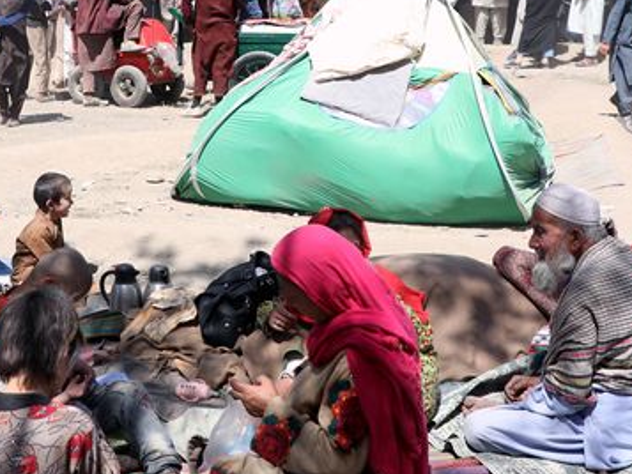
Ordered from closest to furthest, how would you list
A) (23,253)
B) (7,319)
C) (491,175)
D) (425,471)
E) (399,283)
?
(7,319)
(425,471)
(399,283)
(23,253)
(491,175)

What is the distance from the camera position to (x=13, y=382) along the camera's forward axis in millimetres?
2739

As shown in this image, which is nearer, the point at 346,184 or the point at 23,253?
the point at 23,253

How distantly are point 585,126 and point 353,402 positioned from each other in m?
7.67

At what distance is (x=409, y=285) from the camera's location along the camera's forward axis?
4883 mm

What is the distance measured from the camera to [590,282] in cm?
370

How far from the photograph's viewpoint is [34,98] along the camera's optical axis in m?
12.2

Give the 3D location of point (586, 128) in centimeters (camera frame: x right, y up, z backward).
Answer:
(226, 92, -1015)

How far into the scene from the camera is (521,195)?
6.94 meters

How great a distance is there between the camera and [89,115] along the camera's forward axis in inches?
430

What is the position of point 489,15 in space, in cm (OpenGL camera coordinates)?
(231, 297, -1597)

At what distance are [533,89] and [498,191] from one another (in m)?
5.59

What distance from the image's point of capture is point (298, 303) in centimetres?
314

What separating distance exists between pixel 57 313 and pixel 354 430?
802 millimetres

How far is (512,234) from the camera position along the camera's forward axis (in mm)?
6966

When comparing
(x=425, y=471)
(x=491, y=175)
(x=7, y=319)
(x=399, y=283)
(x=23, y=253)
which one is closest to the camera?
(x=7, y=319)

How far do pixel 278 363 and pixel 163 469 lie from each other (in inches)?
39.4

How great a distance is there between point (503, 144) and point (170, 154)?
117 inches

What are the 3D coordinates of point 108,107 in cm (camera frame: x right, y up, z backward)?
(-203, 127, -1143)

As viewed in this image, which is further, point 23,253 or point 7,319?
point 23,253

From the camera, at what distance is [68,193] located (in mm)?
5317

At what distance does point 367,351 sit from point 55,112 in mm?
8728

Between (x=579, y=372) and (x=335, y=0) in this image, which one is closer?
(x=579, y=372)
